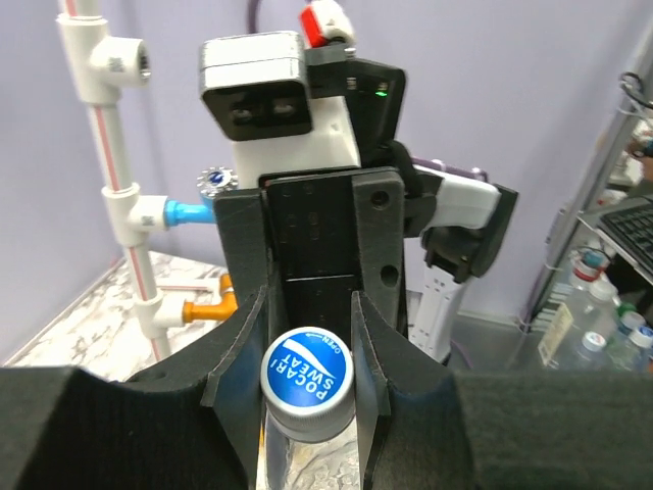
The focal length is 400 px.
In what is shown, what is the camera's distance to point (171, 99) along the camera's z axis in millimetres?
865

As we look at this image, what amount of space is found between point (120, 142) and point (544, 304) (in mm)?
908

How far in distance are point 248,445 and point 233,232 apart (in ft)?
0.327

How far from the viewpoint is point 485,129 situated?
75.5cm

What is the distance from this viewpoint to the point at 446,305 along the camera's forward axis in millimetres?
583

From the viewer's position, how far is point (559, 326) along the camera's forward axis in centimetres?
80.5

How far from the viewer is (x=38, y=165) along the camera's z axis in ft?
2.512

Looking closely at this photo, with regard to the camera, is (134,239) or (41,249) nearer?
(134,239)

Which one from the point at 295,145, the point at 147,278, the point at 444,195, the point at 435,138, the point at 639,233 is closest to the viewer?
the point at 295,145

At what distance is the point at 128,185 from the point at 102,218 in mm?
671

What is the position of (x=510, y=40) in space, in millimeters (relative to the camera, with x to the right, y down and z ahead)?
(303, -352, 664)

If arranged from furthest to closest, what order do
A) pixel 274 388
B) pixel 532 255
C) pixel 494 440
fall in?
pixel 532 255 > pixel 274 388 > pixel 494 440

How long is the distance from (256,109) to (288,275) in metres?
0.080

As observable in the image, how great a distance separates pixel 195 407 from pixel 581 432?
0.051 m

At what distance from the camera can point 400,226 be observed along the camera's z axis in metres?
0.172

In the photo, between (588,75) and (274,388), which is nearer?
(274,388)

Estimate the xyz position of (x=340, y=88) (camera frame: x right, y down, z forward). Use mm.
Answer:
(5, -71, 176)

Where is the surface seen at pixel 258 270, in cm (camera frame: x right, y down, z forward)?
(-3.2, 0.9, 17.7)

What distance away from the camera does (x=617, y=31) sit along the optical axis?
2.047ft

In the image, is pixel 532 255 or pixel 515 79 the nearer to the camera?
pixel 515 79

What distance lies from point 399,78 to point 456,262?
0.339 m

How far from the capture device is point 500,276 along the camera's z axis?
92.9 cm

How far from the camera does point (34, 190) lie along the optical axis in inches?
30.17
